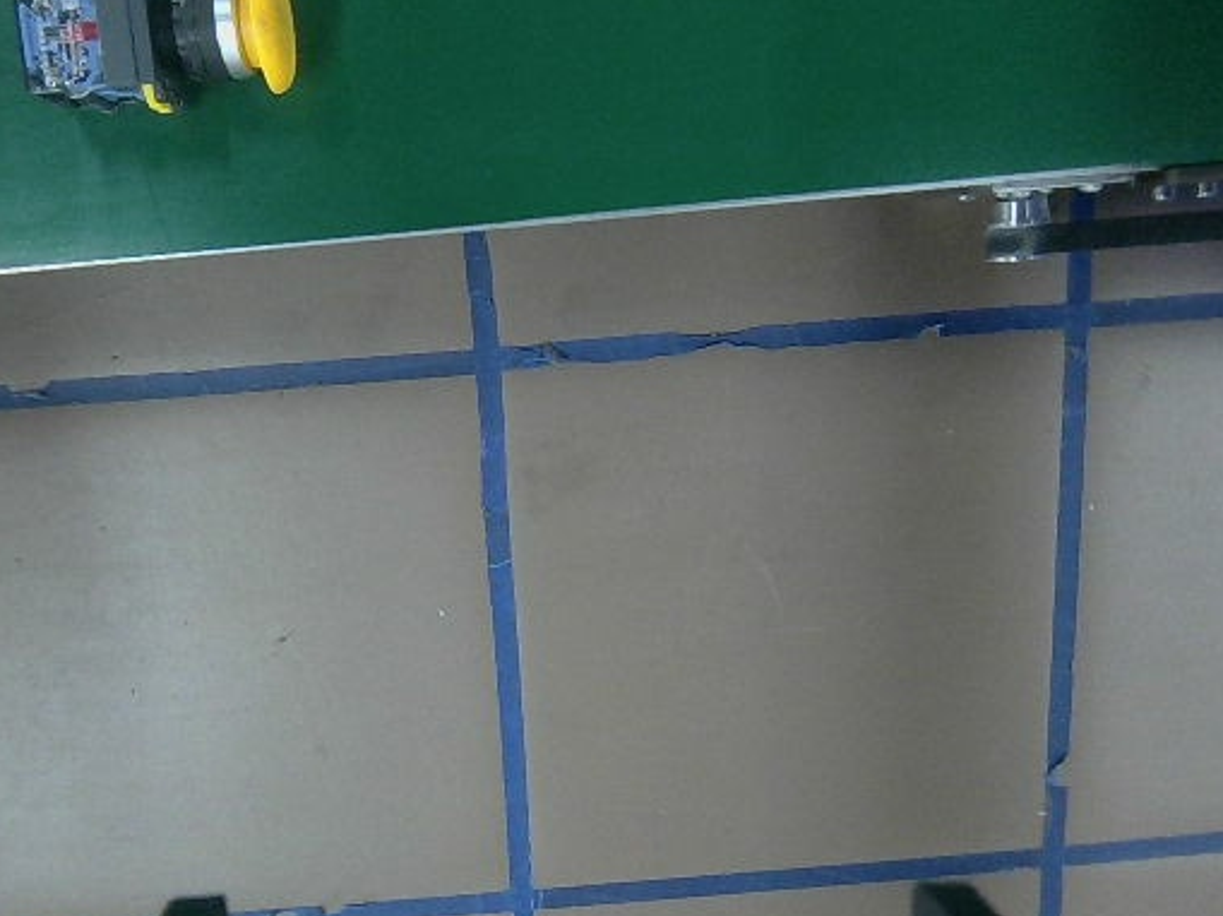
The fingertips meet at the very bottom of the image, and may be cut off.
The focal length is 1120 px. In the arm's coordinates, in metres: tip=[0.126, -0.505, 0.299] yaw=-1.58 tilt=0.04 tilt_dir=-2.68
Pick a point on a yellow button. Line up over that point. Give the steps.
Yellow button: at (152, 32)
Where the gripper would land: (497, 540)
Error right in the picture ≈ -0.103 m
Error up in the picture ≈ 0.176 m
Picture right, in the arm's axes = (cos(yaw), sin(yaw)) = (cos(-1.58), sin(-1.58)) = (-0.009, -1.000)
Picture up, in the arm's axes = (-sin(yaw), cos(yaw)) = (1.000, -0.009)
Move = error right · picture right + error up · picture up = -0.103 · (-0.009, -1.000) + 0.176 · (1.000, -0.009) = (0.177, 0.101) m
New position = tip + move = (0.126, -0.505) + (0.177, 0.101) = (0.303, -0.404) m
Length of the move = √(0.177² + 0.101²) = 0.204 m
Lined up to begin with (within 0.02 m)? 0.204 ≥ 0.02, so no
